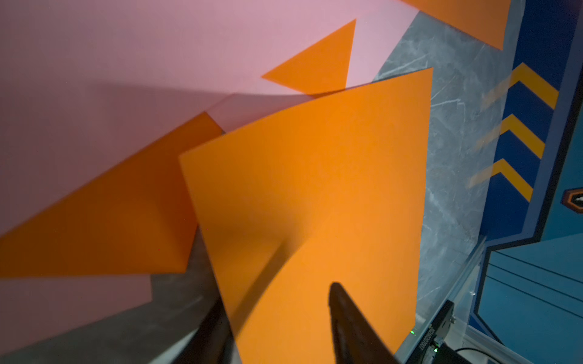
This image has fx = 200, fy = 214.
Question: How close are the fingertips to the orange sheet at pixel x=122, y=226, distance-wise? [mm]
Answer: 70 mm

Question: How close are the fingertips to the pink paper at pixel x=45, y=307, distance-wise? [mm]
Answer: 81 mm

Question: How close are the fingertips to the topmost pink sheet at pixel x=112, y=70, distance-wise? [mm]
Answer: 101 mm

